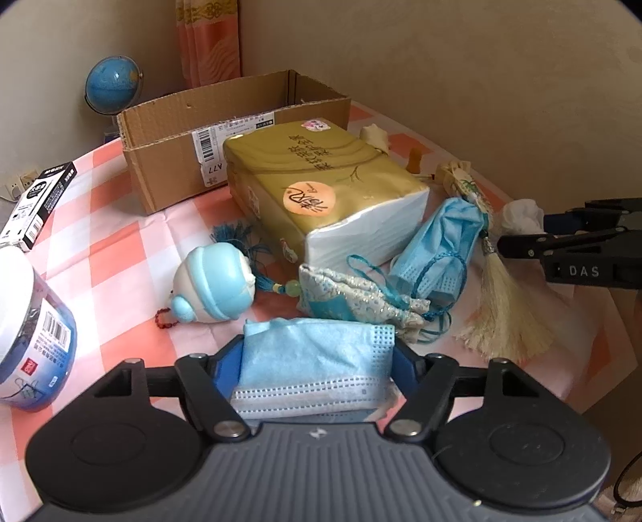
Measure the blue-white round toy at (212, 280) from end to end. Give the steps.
Actual span: about 4.4 cm
Endpoints: (212, 243), (212, 323)
Apparent span = 323 - 243 = 80 px
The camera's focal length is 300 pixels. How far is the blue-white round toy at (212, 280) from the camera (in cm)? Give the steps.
Distance from the camera = focal length * actual span / apparent span = 300 * 4.4 / 80 = 16.5 cm
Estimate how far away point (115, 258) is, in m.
0.21
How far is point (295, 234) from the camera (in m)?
0.16
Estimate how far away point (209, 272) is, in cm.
15.2
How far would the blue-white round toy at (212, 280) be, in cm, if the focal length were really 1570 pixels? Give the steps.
Distance from the camera = focal length * actual span / apparent span = 1570 * 4.4 / 80 = 86.4 cm
